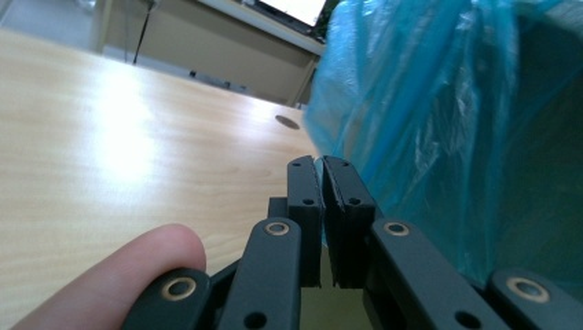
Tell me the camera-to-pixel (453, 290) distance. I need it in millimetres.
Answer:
52 mm.
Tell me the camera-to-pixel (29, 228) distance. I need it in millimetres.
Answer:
167 mm.
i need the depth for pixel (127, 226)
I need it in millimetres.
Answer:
199 mm.
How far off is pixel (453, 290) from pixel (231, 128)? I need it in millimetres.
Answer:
382 mm.
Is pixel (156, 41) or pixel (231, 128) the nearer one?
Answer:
Pixel (231, 128).
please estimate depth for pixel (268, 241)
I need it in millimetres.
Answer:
67 mm.
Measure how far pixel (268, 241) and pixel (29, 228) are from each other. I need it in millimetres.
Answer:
176 mm.
